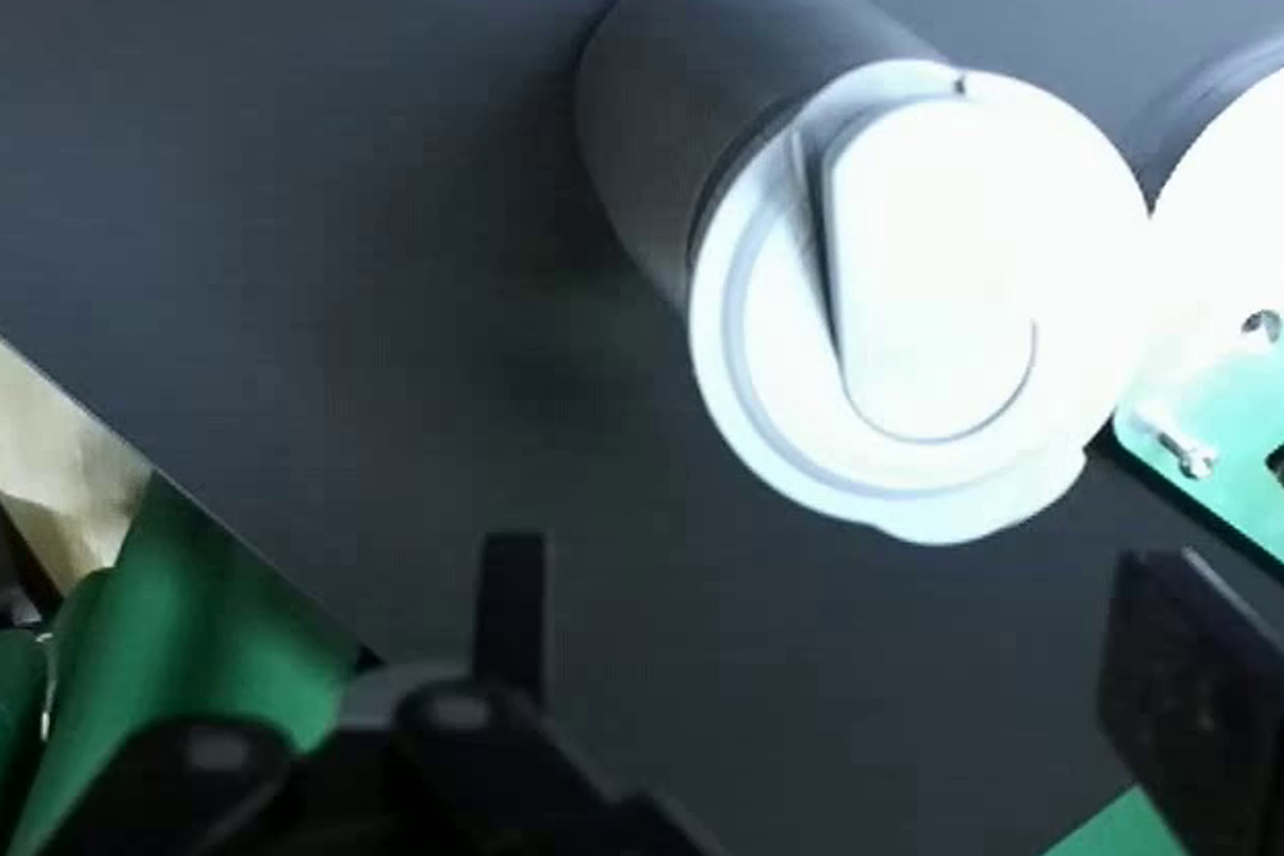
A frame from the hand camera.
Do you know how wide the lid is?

about 9 cm

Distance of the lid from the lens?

about 28 cm

